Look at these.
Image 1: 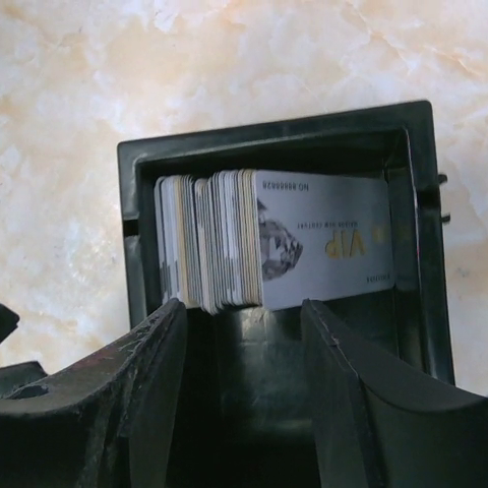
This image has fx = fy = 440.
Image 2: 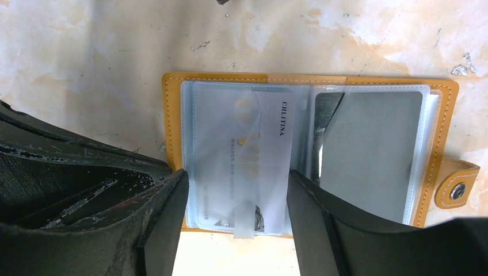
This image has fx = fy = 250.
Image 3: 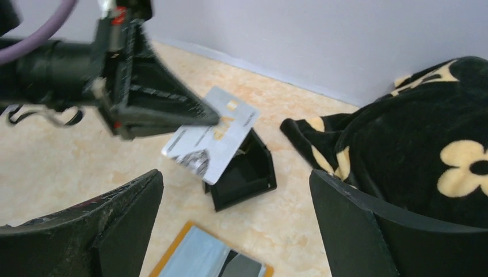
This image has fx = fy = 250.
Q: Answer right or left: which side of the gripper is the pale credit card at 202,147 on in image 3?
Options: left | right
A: left
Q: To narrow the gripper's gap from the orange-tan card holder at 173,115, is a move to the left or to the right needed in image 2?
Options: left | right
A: left
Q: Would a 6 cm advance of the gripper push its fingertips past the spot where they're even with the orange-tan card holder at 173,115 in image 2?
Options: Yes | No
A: Yes
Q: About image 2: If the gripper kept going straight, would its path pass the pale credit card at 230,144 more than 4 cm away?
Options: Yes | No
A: No
